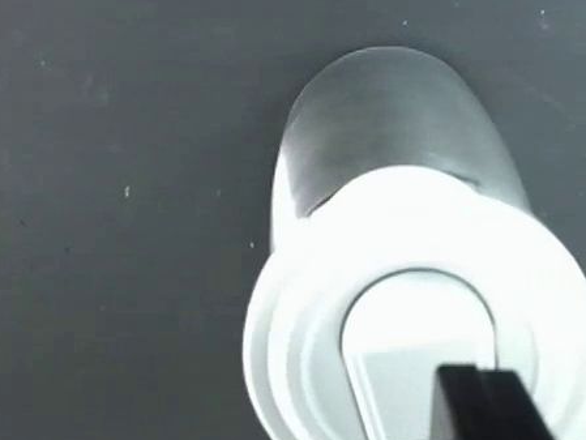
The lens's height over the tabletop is 0.457 metres.
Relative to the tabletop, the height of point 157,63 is 0.000 metres.
